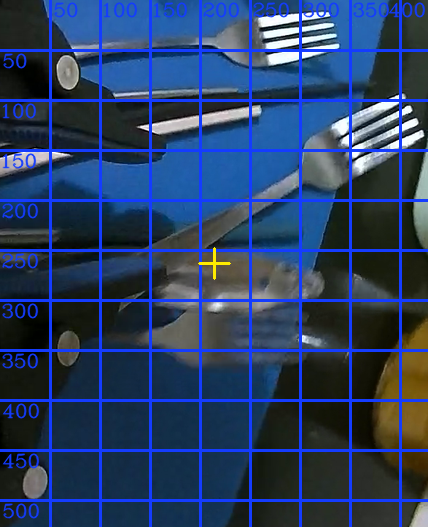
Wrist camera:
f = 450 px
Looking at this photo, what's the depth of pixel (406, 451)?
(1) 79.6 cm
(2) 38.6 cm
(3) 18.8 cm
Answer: (3)
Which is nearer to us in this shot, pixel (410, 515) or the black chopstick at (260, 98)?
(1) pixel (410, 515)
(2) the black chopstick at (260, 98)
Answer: (2)
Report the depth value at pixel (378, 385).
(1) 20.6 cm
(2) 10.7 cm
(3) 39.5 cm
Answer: (1)
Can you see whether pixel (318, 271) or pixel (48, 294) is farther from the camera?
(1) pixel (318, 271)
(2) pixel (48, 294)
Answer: (1)
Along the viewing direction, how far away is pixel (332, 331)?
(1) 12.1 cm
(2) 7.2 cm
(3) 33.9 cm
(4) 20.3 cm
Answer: (4)
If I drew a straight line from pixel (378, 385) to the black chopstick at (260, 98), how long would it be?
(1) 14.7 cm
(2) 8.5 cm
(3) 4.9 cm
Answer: (1)
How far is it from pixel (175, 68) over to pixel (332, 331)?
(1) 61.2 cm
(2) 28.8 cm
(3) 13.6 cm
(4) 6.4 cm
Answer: (3)
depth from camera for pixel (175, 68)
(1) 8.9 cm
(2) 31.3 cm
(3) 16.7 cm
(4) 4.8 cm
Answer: (3)
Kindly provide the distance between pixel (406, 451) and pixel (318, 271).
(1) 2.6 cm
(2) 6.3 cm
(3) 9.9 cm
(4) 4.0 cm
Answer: (3)
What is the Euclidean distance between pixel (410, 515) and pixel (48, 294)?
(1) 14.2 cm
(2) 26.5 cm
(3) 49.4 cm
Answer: (2)
